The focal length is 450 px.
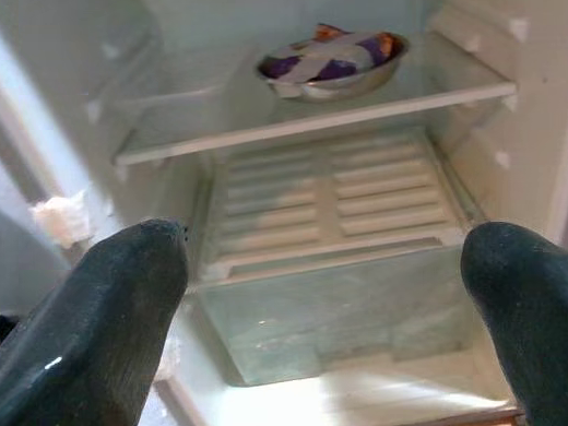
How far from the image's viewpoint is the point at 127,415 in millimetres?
74

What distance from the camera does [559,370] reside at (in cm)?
6.7

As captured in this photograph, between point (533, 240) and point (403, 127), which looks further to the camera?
point (403, 127)

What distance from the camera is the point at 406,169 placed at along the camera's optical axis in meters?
0.59

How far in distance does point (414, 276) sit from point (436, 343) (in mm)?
152

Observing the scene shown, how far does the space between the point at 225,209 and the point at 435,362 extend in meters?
0.36

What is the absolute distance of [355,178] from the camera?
1.947 ft

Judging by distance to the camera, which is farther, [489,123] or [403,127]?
[403,127]

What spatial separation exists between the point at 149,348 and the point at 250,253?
0.44 metres

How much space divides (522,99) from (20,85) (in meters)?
0.40

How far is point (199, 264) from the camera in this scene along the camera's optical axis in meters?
0.53

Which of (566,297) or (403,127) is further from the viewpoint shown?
(403,127)

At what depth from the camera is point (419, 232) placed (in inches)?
19.36

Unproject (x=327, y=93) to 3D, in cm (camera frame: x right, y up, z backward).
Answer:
(4.2, 11.6, -43.2)

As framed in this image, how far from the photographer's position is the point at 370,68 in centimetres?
43.4

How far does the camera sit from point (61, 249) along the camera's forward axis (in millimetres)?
372

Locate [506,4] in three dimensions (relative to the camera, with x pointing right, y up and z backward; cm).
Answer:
(19.5, 18.3, -38.6)

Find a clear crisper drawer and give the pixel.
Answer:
(331, 305)
